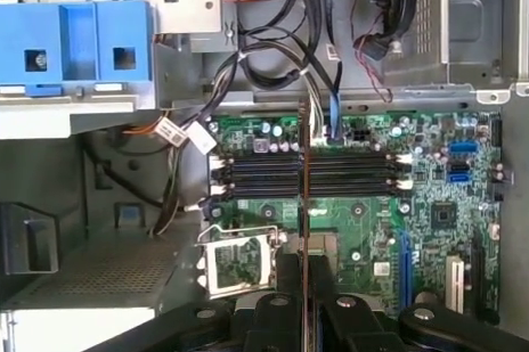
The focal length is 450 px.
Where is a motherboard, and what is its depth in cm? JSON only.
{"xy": [408, 182], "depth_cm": 35.6}
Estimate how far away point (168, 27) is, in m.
0.223
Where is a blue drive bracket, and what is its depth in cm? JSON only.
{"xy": [43, 48], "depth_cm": 21.5}
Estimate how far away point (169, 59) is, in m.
0.255
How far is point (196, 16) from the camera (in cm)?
22.2
